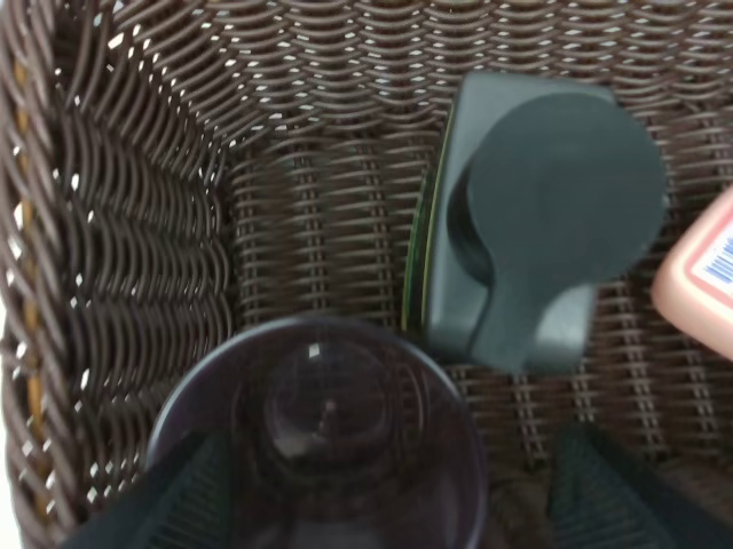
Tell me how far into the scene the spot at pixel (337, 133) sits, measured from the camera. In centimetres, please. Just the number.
25.1

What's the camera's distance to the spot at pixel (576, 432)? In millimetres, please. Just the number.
112

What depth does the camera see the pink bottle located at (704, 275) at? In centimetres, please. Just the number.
20.2

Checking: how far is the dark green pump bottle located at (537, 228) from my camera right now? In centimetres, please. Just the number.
10.9

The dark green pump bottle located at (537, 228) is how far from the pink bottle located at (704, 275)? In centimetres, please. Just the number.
11.6

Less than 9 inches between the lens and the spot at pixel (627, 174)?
yes

